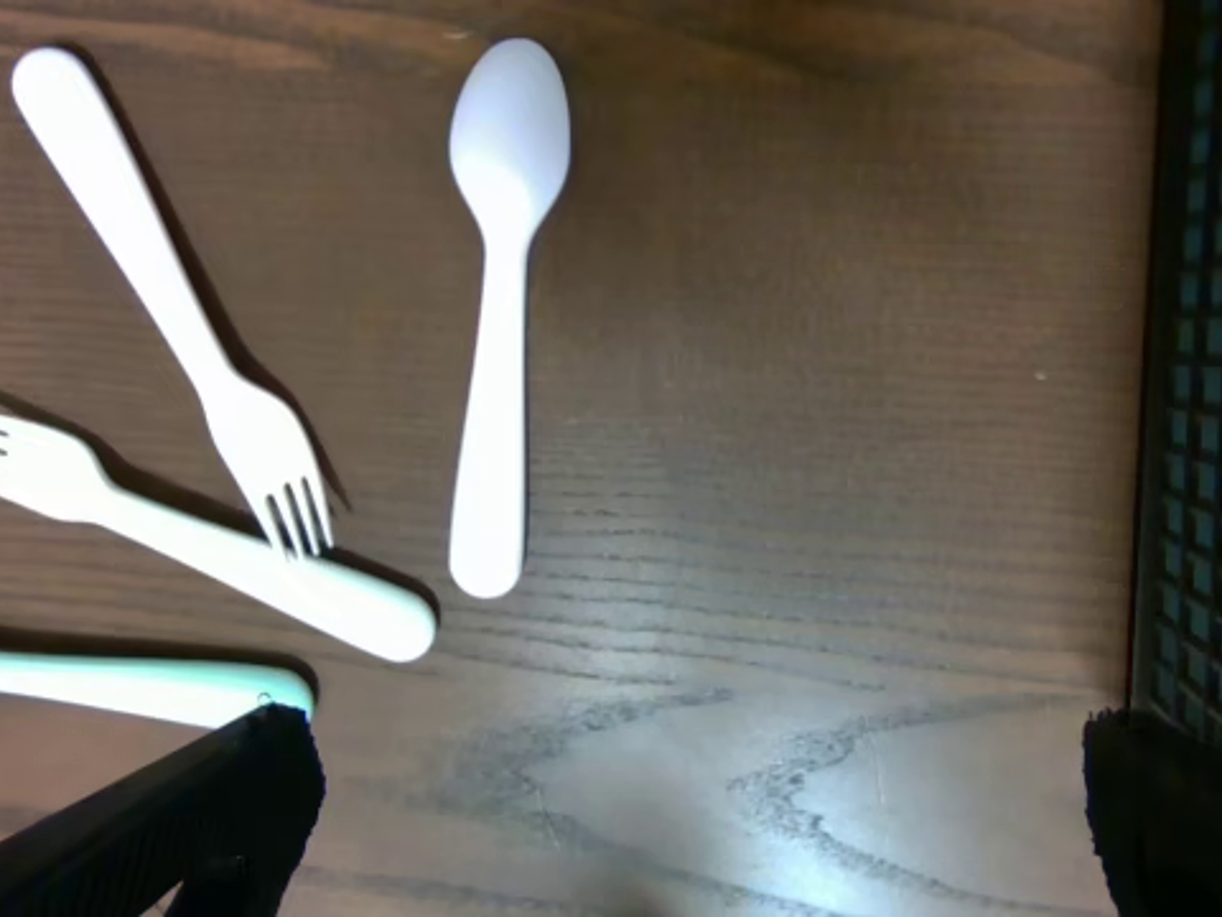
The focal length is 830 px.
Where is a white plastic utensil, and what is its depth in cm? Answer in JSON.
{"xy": [258, 431], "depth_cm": 24.2}
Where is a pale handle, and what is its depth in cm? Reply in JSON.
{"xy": [64, 110], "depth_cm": 22.9}
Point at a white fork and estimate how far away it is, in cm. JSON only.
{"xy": [19, 459], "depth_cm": 24.5}
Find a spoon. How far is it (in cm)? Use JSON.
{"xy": [194, 691], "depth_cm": 25.4}
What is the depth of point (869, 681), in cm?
25.7
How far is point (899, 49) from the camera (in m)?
0.231
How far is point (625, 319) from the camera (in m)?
0.242
